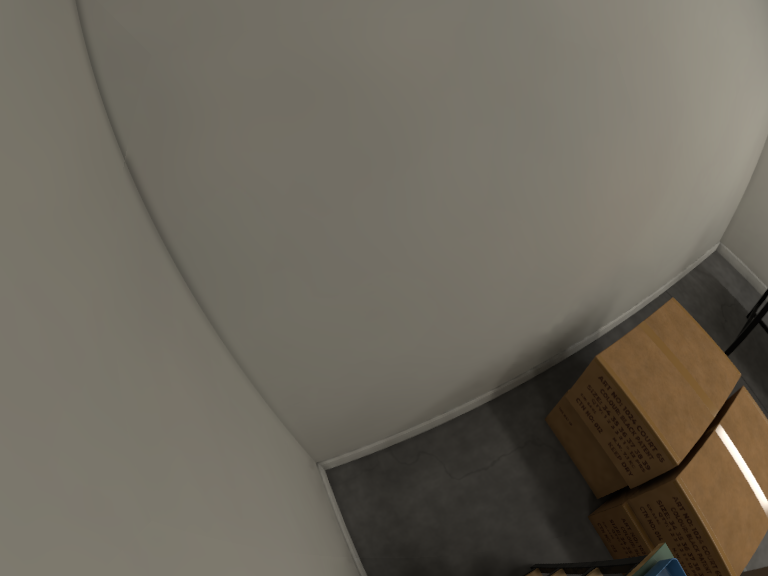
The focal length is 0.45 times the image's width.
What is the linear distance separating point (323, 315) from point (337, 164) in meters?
0.33

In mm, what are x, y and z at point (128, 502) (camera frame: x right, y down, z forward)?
(-191, 161, 171)

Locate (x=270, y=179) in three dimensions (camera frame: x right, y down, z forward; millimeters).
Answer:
(-165, -158, 465)

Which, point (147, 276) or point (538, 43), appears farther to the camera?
point (538, 43)

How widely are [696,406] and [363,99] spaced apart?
1.34m

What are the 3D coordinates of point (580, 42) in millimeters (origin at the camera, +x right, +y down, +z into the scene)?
(379, -474, 469)

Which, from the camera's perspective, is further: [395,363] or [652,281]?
[652,281]

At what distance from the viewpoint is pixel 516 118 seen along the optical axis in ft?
1.80

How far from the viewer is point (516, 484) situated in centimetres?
122.7

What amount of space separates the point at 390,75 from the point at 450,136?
0.15 metres

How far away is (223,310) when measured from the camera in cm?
58.6

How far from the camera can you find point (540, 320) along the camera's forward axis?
1173 millimetres

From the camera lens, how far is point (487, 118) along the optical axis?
530 mm

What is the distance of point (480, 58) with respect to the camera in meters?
0.45

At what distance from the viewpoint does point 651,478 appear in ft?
2.56

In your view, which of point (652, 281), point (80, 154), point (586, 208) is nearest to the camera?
point (80, 154)

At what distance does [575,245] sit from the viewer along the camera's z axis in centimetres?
93.0

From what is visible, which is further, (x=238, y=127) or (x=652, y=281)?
(x=652, y=281)

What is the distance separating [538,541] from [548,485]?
0.26m

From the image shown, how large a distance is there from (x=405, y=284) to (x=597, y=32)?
0.69 m

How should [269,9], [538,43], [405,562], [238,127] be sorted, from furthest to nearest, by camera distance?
[405,562] > [538,43] > [238,127] > [269,9]

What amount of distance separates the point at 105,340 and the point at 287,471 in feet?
2.13

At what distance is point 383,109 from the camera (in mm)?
458
